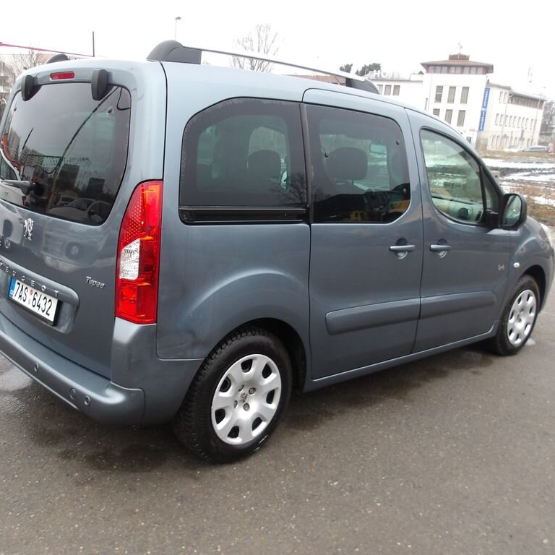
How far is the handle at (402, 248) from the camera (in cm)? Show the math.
Opposite edges: (389, 249), (415, 248)
True size ~ 13.9 cm
Size in pixels = sqrt((415 - 389)**2 + (249 - 248)**2) = 26 px
Focal length ~ 580 px
Distance = focal length * true size / size in pixels = 580 * 13.9 / 26 = 310.1 cm
